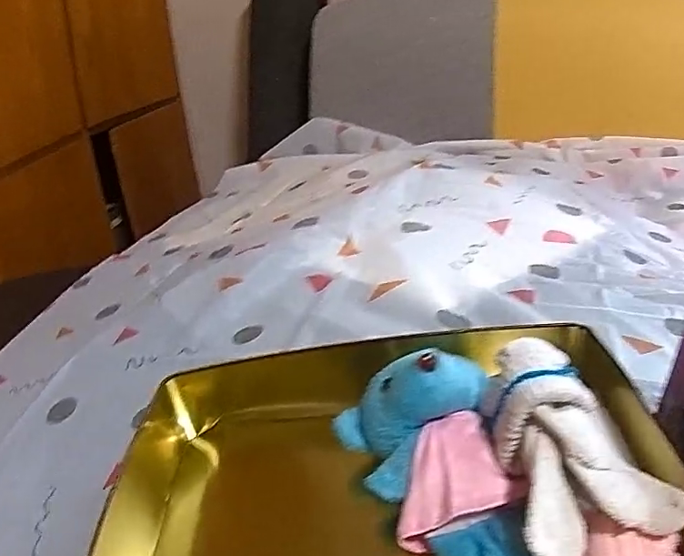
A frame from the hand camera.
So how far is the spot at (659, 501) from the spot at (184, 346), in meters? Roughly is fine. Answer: 0.40 m.
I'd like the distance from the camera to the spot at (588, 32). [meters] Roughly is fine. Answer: 0.90 m.
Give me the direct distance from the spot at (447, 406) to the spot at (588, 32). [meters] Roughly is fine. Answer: 0.92 m.
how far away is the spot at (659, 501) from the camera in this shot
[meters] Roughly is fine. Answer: 0.20 m.
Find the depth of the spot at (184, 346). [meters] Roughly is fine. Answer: 0.49 m.
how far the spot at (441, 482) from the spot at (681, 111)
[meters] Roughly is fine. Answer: 0.92 m.
